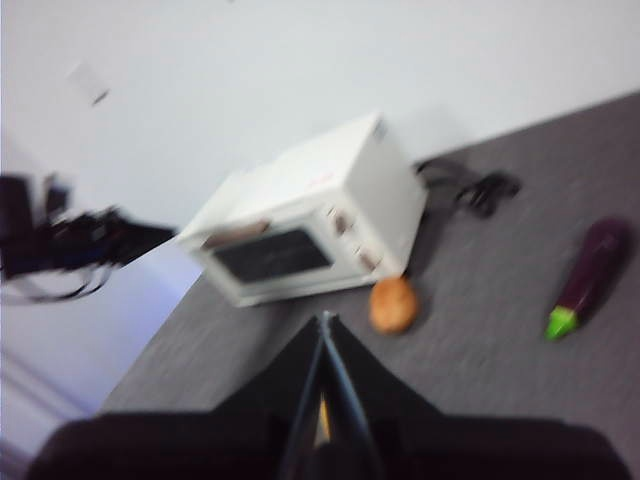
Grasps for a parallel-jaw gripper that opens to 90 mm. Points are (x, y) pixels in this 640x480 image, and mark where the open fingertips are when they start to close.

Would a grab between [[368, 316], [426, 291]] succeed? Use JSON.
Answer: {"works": true}

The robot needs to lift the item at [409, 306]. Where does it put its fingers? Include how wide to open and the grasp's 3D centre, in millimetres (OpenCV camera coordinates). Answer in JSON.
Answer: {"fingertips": [[369, 328], [423, 290]], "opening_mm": 89, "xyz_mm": [92, 96, 609]}

